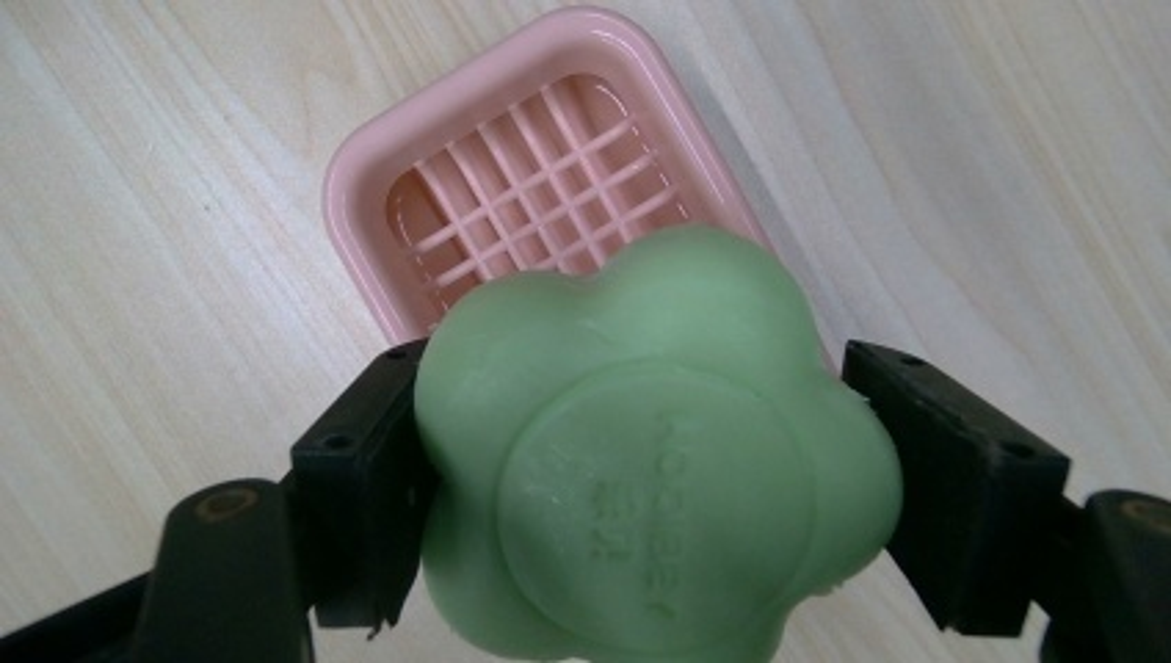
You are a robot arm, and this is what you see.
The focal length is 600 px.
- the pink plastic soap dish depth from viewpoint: 14.6 cm
